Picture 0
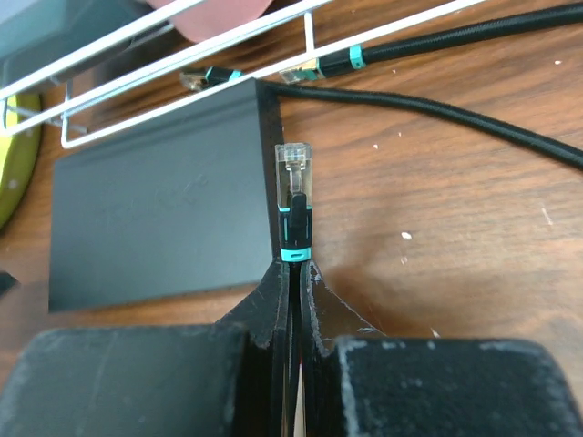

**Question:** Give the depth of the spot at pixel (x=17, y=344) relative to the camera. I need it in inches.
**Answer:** From the lens, the spot at pixel (x=17, y=344) is about 10.4 inches away.

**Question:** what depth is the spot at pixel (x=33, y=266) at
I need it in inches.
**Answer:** From the lens, the spot at pixel (x=33, y=266) is about 10.7 inches away.

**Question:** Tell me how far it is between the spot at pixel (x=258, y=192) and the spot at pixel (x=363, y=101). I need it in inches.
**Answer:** Straight-line distance, the spot at pixel (x=258, y=192) to the spot at pixel (x=363, y=101): 2.6 inches.

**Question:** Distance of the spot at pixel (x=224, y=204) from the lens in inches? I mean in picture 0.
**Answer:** The z-distance from the camera to the spot at pixel (x=224, y=204) is 6.7 inches.

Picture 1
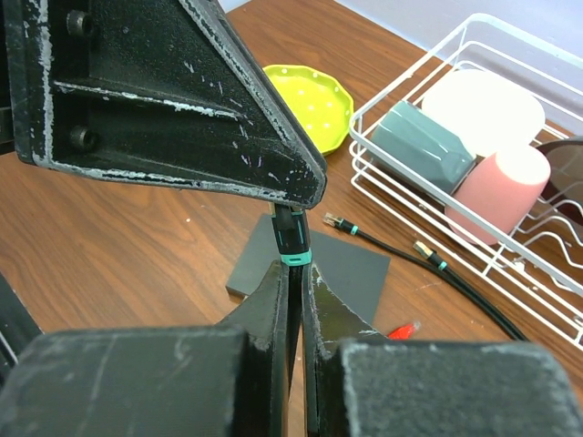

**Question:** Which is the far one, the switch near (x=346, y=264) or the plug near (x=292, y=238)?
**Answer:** Depth comparison of the switch near (x=346, y=264) and the plug near (x=292, y=238): the farther is the switch.

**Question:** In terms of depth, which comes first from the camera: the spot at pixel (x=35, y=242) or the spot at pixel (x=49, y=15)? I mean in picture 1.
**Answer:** Comparing how far the spot at pixel (x=35, y=242) and the spot at pixel (x=49, y=15) are from the camera, the nearer is the spot at pixel (x=49, y=15).

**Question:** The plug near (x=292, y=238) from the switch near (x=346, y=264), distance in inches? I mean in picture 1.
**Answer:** The vector from the plug near (x=292, y=238) to the switch near (x=346, y=264) has a length of 11.0 inches.

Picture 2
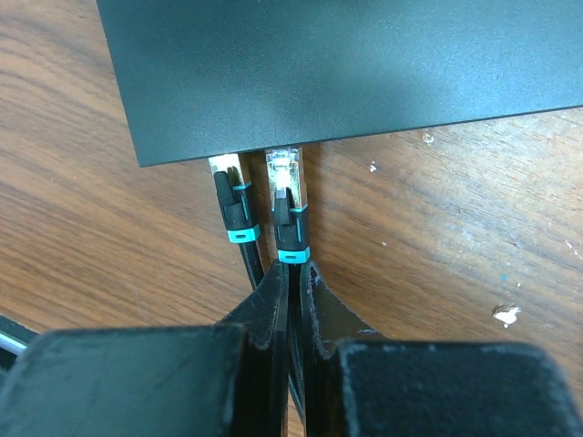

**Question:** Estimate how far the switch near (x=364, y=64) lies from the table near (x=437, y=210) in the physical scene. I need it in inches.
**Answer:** The vector from the table near (x=437, y=210) to the switch near (x=364, y=64) has a length of 2.4 inches.

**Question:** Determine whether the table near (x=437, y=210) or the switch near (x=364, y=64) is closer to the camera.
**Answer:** Checking the table near (x=437, y=210) against the switch near (x=364, y=64), the one with less depth is the switch.

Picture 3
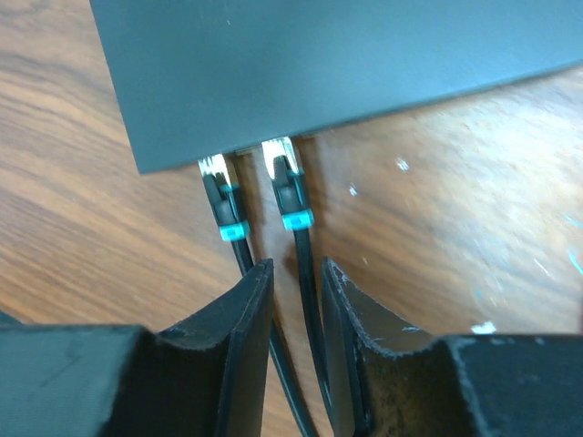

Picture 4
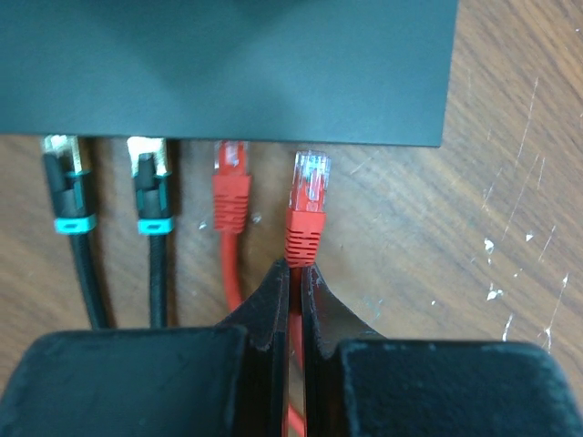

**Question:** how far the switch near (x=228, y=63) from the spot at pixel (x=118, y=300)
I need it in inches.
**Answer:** The actual distance between the switch near (x=228, y=63) and the spot at pixel (x=118, y=300) is close to 4.2 inches.

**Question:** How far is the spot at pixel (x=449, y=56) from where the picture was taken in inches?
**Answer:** In this image, the depth of the spot at pixel (x=449, y=56) is roughly 4.6 inches.

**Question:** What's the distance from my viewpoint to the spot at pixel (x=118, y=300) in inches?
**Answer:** The camera depth at the spot at pixel (x=118, y=300) is 5.9 inches.

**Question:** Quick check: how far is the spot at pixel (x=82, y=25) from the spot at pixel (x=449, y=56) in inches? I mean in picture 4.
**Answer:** The direct distance between the spot at pixel (x=82, y=25) and the spot at pixel (x=449, y=56) works out to 4.4 inches.

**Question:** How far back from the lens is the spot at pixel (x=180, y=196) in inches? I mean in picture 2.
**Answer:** From where the picture was taken, the spot at pixel (x=180, y=196) is about 6.1 inches away.

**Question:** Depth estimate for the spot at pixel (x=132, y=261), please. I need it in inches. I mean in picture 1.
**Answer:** The distance from the camera to the spot at pixel (x=132, y=261) is 16.5 inches.

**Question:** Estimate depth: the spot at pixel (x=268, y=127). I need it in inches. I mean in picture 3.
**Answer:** As far as I can tell, the spot at pixel (x=268, y=127) is 5.0 inches from the camera.

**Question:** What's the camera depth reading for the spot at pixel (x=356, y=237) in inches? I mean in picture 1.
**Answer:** The spot at pixel (x=356, y=237) is at a depth of 17.4 inches.

